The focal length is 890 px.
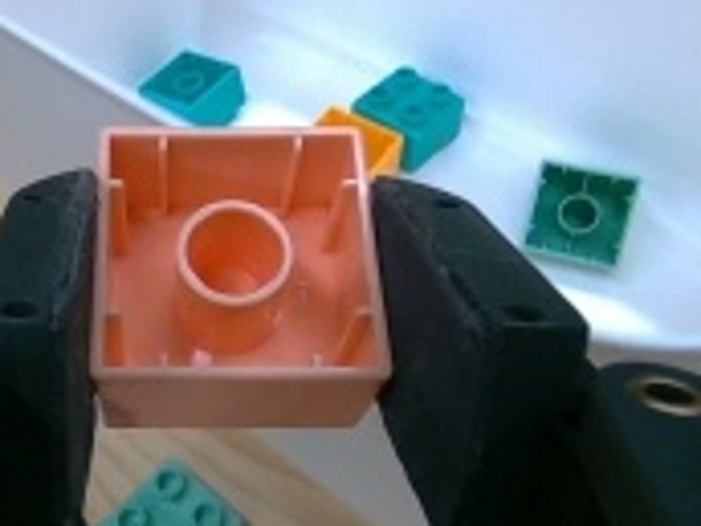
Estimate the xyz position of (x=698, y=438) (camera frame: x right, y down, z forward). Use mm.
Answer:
(25, 13, 72)

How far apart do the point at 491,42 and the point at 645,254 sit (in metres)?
0.094

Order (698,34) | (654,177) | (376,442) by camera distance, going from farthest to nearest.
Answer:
(654,177), (698,34), (376,442)

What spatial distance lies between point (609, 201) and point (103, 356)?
0.861 ft

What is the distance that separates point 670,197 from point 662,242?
17 mm

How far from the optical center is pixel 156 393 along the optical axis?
92 millimetres

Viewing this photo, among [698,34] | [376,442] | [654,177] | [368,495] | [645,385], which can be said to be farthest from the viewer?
[654,177]

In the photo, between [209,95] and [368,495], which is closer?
[368,495]

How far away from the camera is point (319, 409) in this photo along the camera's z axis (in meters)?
0.101

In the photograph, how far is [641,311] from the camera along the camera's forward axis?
0.322m

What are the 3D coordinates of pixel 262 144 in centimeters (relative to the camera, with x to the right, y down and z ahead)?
(-1.1, -1.5, 11.2)

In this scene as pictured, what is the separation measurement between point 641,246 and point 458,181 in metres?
0.067

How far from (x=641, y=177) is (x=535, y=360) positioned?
0.284 meters

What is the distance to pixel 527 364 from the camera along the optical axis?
0.078m

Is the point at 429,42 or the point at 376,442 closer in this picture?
the point at 376,442

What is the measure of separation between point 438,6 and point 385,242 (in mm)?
272

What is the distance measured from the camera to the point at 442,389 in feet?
0.282

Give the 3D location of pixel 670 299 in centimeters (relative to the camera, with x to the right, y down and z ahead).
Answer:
(10.4, 1.2, 32.5)

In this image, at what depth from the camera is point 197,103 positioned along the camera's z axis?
35.2cm

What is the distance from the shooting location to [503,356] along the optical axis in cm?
7.8

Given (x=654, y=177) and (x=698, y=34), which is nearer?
(x=698, y=34)

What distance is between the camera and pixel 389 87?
35.7cm

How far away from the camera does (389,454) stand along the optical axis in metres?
0.223
